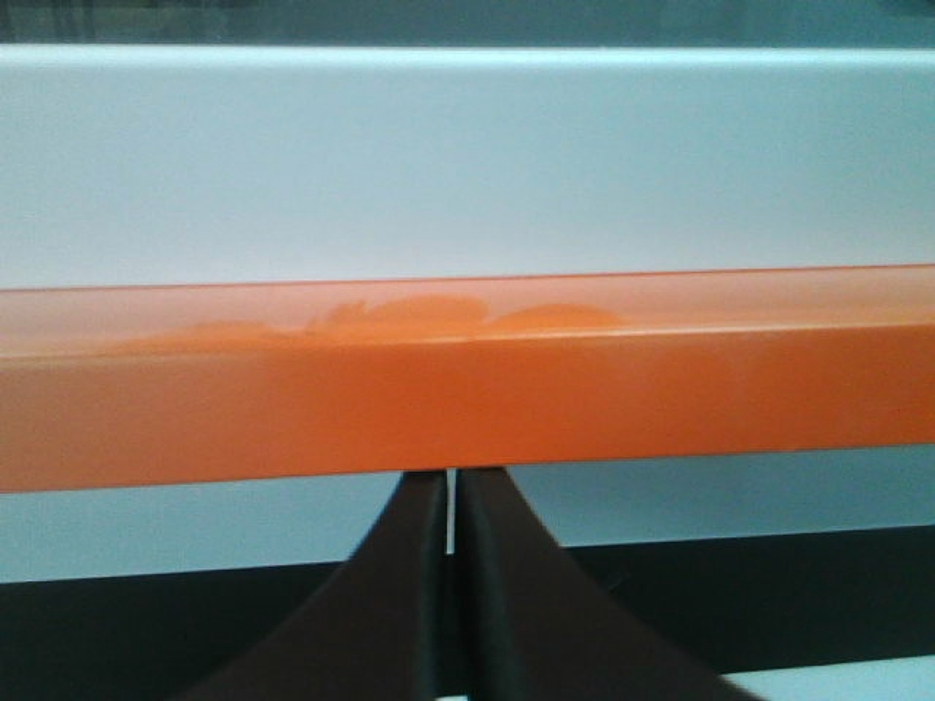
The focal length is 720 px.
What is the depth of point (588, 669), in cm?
6.1
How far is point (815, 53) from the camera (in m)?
0.122
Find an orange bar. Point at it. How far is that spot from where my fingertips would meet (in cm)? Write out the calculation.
Where the fingertips would meet: at (451, 497), depth ≈ 12.0 cm
Orange bar: at (135, 386), depth ≈ 10.2 cm
Ahead = object depth − fingertip depth = 10.2 − 12.0 = -1.8 cm
Right of the fingertips ≈ -4.4 cm
Down from the fingertips ≈ -2.0 cm
Straight-line distance = √(ahead² + right² + down²) = √((-1.8)² + (-4.4)² + (-2.0)²) = 5.2 cm
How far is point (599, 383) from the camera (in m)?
0.107
